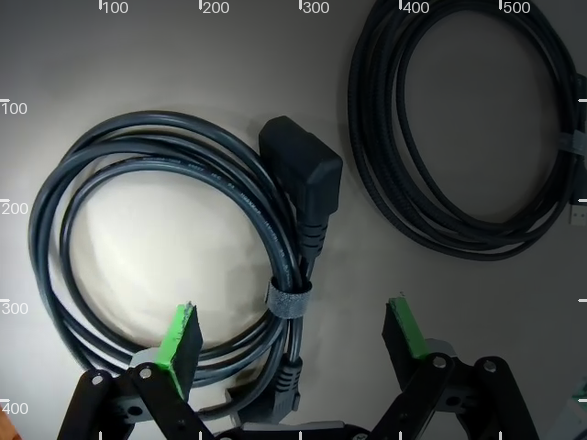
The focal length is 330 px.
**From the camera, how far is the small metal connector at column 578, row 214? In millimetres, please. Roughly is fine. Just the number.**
147

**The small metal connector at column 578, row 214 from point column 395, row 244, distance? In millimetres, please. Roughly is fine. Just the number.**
121

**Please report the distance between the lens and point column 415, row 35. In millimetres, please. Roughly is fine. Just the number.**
128

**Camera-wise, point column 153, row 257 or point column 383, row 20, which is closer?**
point column 383, row 20

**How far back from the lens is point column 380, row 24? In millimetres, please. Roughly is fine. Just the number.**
129

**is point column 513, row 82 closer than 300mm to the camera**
yes

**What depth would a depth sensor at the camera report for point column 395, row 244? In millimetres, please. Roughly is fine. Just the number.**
166

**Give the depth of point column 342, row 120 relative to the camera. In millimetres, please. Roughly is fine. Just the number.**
147

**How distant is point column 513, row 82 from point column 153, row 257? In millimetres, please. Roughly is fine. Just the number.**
216

